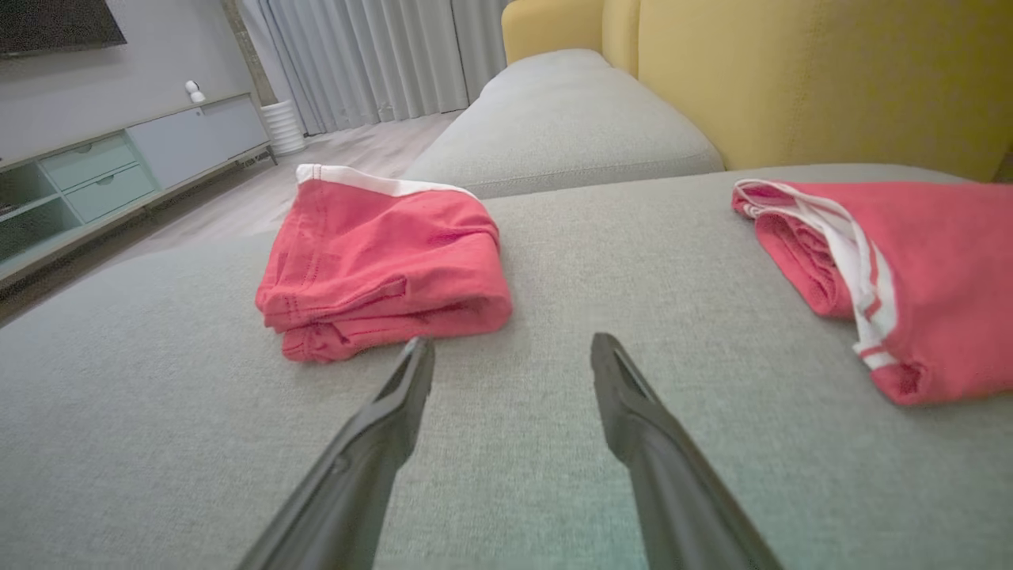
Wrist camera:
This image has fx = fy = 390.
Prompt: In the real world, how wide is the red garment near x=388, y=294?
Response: 151 mm

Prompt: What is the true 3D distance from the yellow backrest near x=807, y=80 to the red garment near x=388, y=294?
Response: 566 mm

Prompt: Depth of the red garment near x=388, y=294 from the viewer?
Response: 211 mm

